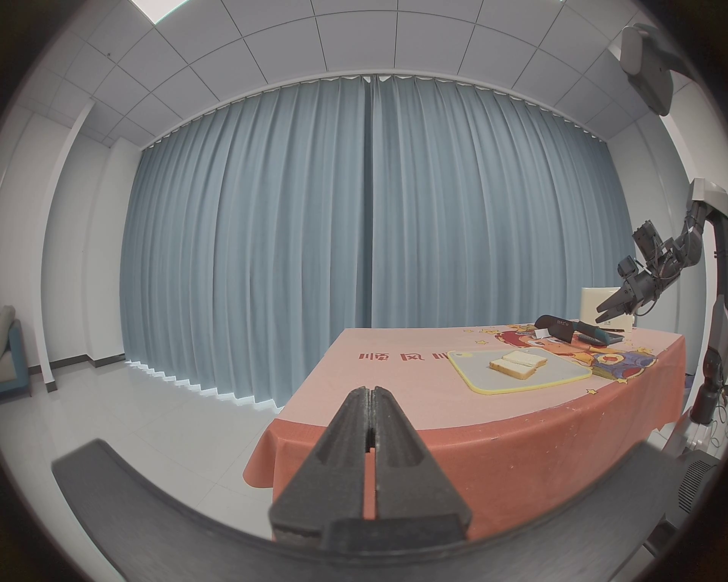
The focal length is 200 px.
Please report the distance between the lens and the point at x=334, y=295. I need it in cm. Looks like 123.8 cm.
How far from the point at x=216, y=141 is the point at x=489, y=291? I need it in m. About 2.616 m, straight-line.
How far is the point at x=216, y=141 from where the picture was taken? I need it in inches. Around 50.2 in.
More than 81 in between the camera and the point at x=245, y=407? no
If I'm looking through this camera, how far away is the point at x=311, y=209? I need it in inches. About 49.3 in from the camera.
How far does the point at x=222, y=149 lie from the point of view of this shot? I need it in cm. 129.0 cm or so.
